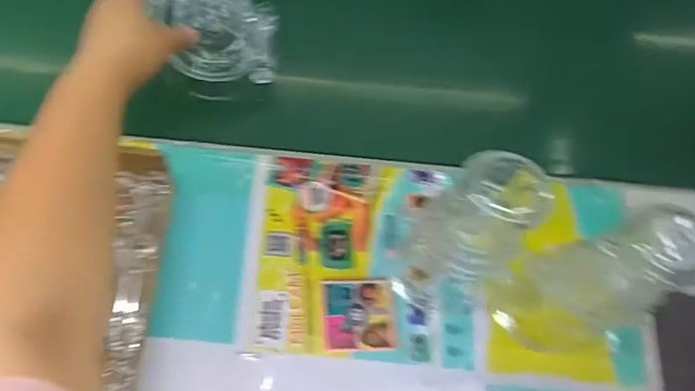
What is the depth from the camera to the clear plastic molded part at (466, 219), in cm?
41.0
